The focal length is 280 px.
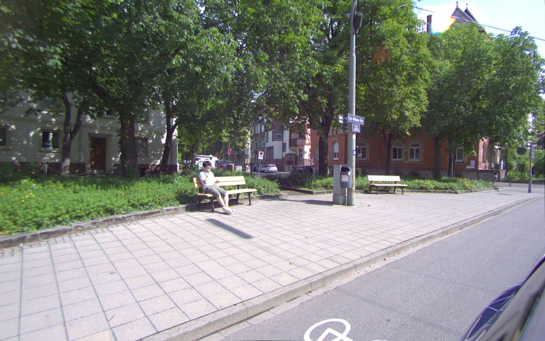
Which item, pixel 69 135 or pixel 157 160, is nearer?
pixel 69 135

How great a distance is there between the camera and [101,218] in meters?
5.54

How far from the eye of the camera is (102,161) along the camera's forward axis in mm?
24881

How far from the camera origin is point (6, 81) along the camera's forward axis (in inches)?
577

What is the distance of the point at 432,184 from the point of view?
51.2ft

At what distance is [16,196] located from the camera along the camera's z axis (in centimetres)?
547

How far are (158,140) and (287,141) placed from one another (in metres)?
33.5

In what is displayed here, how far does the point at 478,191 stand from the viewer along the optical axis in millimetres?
17230

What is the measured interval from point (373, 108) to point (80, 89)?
633 inches

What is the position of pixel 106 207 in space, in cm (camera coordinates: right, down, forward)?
(-335, 79, 580)

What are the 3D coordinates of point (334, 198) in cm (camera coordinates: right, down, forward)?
(230, 106, 988)

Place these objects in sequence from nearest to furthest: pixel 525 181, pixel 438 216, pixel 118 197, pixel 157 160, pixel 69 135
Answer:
pixel 118 197, pixel 438 216, pixel 69 135, pixel 157 160, pixel 525 181

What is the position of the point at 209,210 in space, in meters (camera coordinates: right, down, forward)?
(-1.55, 1.08, 7.31)

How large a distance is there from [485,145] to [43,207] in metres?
42.2

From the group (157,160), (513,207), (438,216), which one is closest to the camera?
(438,216)

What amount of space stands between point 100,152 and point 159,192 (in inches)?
837

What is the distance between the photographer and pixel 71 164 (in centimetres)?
2250

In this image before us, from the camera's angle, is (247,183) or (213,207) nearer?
(213,207)

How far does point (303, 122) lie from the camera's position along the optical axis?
17.3m

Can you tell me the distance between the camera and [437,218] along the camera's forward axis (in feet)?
26.0

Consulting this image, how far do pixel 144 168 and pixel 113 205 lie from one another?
22390mm

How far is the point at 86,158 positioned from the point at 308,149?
126 feet

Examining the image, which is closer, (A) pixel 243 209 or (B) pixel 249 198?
(A) pixel 243 209
